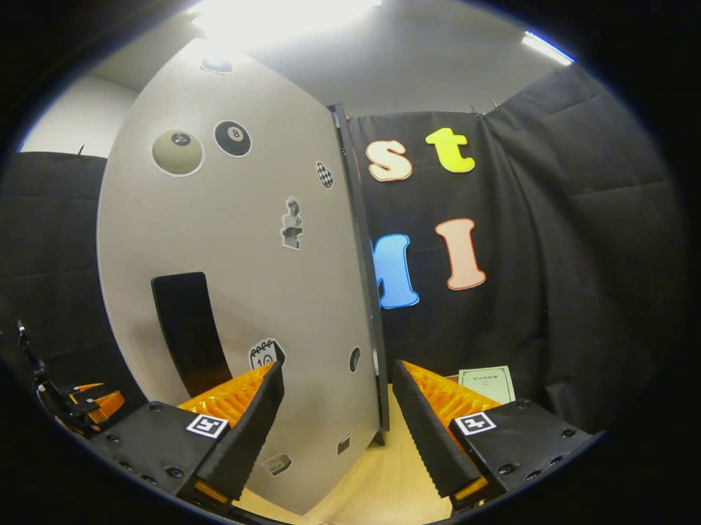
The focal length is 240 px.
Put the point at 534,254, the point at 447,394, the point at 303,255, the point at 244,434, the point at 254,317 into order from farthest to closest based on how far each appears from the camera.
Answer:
the point at 534,254
the point at 303,255
the point at 254,317
the point at 447,394
the point at 244,434

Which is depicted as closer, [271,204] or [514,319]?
[271,204]

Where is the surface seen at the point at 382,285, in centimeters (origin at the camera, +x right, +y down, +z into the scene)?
(11.3, 9.2, 81.6)

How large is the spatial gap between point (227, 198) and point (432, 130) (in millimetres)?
998

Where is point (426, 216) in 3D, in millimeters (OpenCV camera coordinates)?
(281, -193, 807)

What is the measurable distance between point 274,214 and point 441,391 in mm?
210

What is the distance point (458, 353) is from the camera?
2.528 feet

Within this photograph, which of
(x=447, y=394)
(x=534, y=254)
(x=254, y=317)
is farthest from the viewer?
(x=534, y=254)

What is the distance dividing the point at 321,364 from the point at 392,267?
0.607 m

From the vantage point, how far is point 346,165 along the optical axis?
0.366 meters

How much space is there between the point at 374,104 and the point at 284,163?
1.014 metres

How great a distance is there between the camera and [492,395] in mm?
444

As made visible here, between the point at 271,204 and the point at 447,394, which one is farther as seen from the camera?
the point at 271,204

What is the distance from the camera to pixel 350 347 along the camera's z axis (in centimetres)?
31.7

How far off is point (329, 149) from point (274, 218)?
0.205 meters

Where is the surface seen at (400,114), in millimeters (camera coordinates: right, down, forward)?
(241, -769, 851)

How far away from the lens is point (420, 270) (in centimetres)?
80.5

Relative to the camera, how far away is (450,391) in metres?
0.097

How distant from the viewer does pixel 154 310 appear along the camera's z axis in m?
0.103

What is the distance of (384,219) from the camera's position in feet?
2.709

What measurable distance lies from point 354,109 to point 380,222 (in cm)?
69.3

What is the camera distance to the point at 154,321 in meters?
0.102
